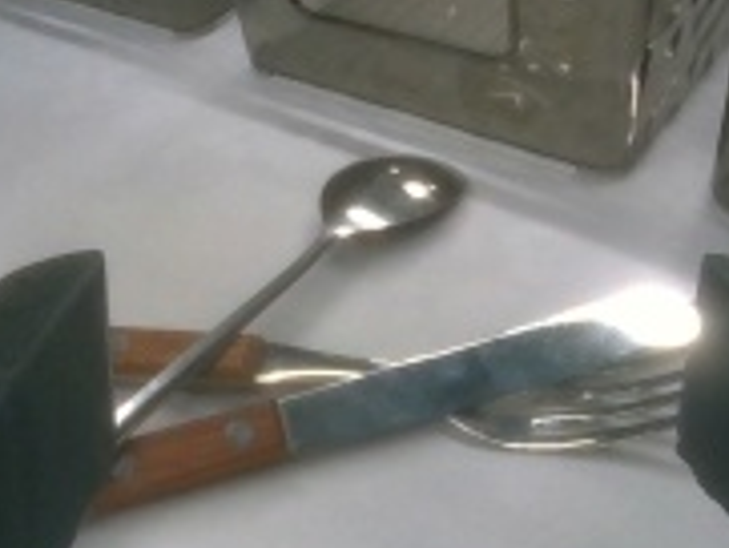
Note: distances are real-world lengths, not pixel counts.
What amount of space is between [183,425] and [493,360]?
7.2cm

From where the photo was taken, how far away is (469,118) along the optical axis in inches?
10.80

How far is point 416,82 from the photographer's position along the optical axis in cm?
27.8

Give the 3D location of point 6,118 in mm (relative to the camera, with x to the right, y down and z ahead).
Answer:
(-138, -59, 327)

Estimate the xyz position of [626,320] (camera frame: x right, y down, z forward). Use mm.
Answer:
(64, 11, 220)

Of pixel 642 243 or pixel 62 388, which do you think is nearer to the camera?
pixel 62 388

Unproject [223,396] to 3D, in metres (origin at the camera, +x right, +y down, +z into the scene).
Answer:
(-0.035, 0.031, 0.219)

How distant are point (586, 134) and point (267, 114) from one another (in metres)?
0.112

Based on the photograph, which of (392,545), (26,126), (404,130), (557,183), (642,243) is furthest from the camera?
(26,126)

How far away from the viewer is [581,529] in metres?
0.184

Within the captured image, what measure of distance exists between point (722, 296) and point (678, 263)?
0.470 feet

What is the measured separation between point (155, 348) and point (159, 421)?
18 mm

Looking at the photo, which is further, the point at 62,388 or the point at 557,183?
the point at 557,183

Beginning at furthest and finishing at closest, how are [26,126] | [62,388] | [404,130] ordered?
[26,126] → [404,130] → [62,388]

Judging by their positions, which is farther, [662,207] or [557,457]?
[662,207]

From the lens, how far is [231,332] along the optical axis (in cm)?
21.6

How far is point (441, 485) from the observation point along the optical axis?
0.195m

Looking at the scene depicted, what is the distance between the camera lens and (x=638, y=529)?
182mm

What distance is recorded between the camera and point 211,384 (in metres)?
0.218

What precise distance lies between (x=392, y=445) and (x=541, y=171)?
4.11 inches

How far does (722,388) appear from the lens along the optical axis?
0.097 meters

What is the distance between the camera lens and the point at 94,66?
346mm
